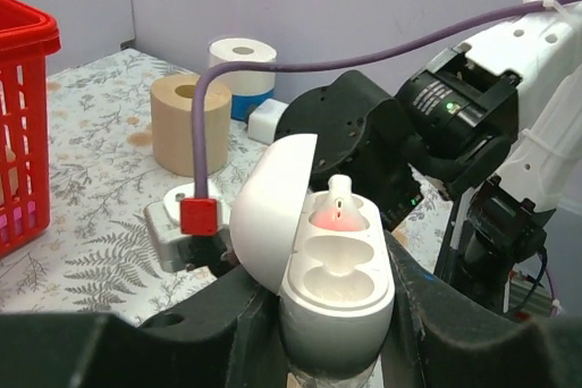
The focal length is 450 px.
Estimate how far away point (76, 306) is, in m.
0.434
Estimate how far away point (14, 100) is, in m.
0.376
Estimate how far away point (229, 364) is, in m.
0.063
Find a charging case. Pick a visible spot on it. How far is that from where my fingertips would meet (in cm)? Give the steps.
Where the fingertips would meet: at (335, 238), depth: about 14.9 cm
Charging case: at (331, 279), depth: about 9.2 cm
Ahead = object depth - fingertip depth = 9.2 - 14.9 = -5.7 cm
Right of the fingertips: about 0.0 cm
Down from the fingertips: about 0.2 cm
Straight-line distance = sqrt(ahead^2 + right^2 + down^2) = sqrt((-5.7)^2 + 0.0^2 + 0.2^2) = 5.7 cm
